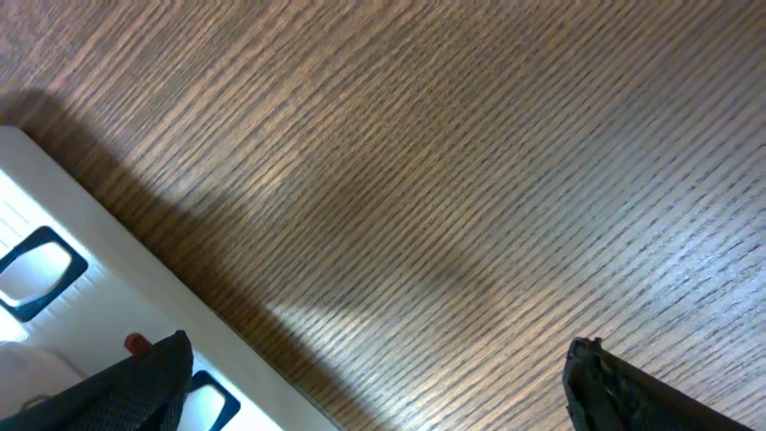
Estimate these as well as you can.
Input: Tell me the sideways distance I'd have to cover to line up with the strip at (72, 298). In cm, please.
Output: Left: 7.7 centimeters.
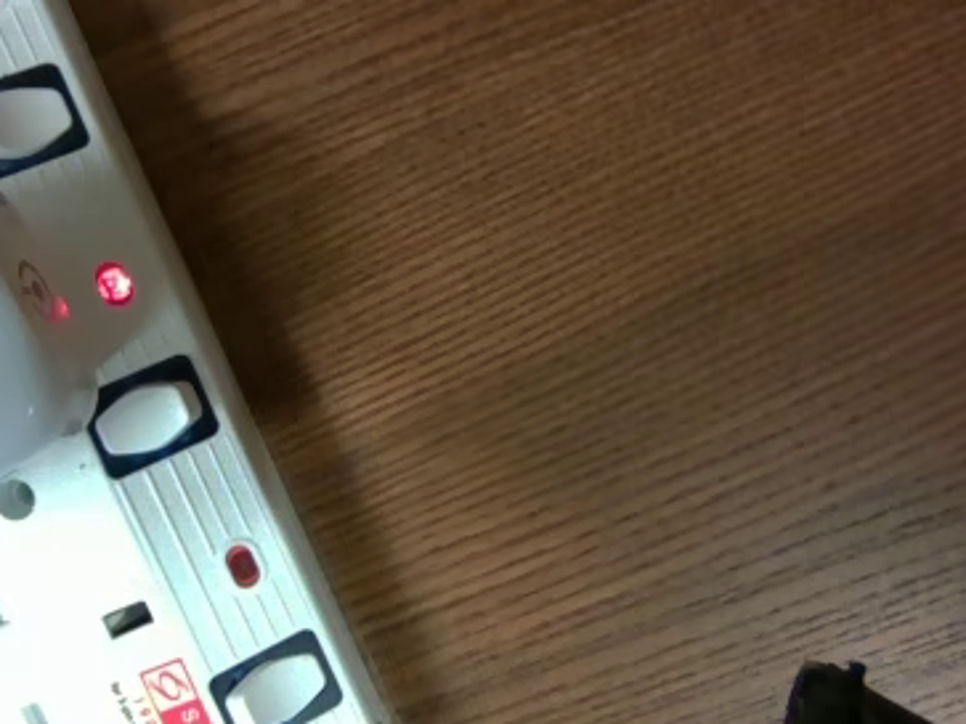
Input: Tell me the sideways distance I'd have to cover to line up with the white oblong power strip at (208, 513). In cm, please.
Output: Left: 2.9 centimeters.
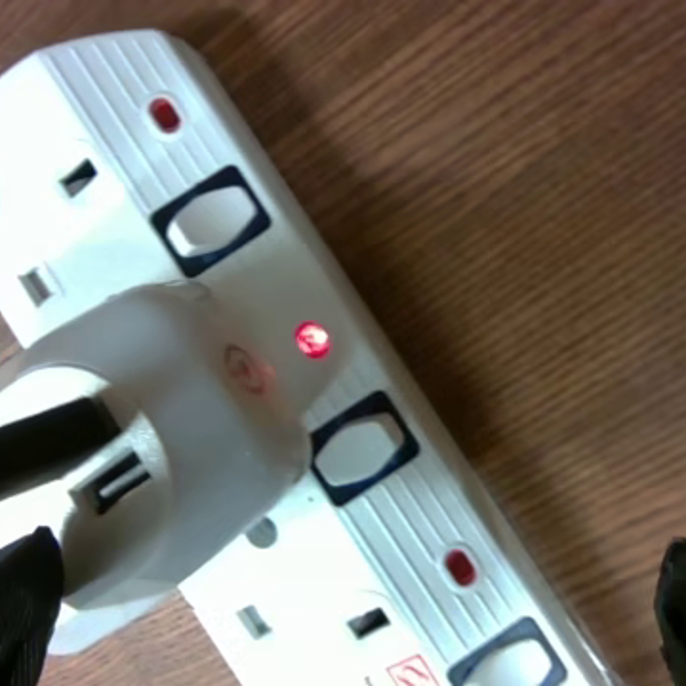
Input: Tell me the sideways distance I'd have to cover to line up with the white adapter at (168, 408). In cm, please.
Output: Left: 2.8 centimeters.
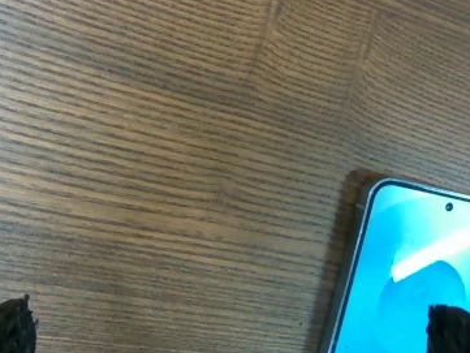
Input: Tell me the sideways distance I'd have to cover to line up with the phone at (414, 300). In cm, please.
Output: Right: 6.8 centimeters.
